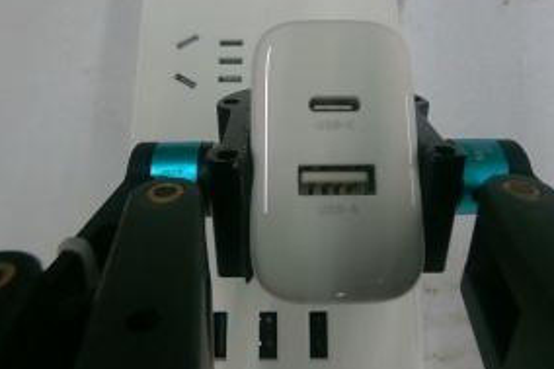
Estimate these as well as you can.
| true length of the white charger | 2.3 inches |
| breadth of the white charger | 1.3 inches |
